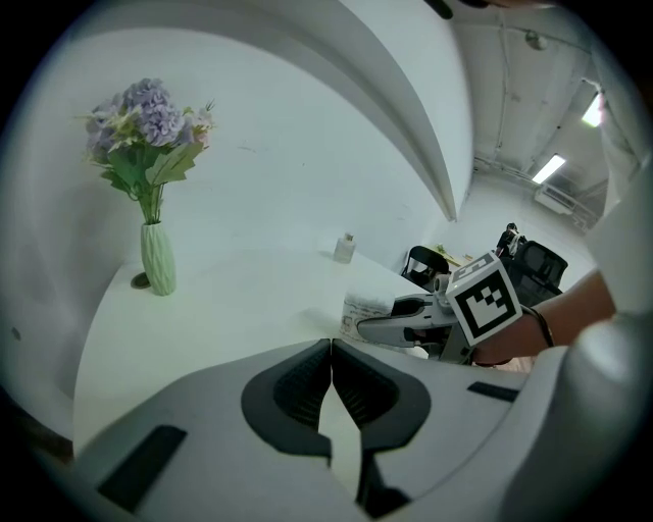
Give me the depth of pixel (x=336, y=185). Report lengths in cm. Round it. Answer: approx. 55 centimetres
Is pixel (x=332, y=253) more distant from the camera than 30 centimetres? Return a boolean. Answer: true
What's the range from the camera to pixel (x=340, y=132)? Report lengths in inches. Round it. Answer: approx. 18 inches
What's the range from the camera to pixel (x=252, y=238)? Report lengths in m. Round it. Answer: approx. 0.43 metres
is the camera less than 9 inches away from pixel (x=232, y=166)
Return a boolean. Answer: false
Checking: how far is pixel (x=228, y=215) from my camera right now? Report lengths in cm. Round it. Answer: approx. 36 centimetres
